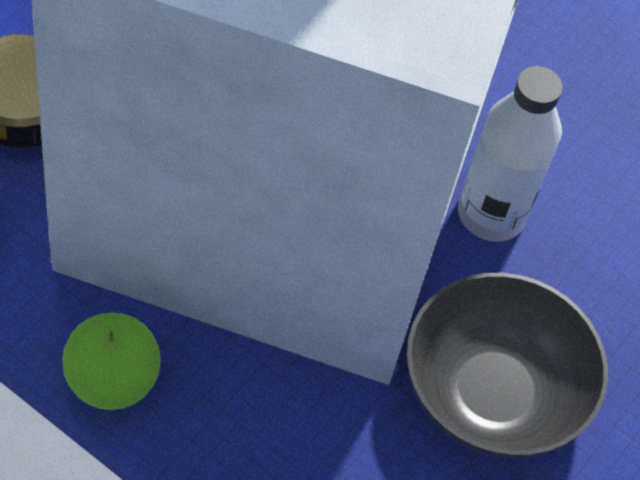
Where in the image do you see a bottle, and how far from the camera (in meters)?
(512,157), 1.073 meters

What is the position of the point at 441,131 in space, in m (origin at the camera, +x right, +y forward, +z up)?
(0.065, 0.843, 0.058)

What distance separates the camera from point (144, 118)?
3.021 ft

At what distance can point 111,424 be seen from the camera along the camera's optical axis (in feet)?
3.458

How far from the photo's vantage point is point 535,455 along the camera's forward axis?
1034mm

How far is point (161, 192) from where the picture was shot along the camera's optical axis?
0.981m

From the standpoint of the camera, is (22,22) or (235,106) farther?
(22,22)

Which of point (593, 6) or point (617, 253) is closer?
point (617, 253)

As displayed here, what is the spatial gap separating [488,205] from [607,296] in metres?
0.113

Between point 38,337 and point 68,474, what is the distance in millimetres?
800

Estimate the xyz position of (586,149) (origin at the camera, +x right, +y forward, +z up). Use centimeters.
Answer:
(20.6, 121.6, 7.0)

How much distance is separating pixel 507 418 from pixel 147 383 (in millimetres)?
249

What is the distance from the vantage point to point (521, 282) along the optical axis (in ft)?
3.605

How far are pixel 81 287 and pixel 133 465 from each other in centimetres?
14.0

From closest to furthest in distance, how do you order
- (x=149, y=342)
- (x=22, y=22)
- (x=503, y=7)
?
1. (x=503, y=7)
2. (x=149, y=342)
3. (x=22, y=22)

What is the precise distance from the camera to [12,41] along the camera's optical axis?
116.7 centimetres

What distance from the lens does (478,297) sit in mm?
1107

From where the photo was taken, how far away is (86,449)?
1.069 m
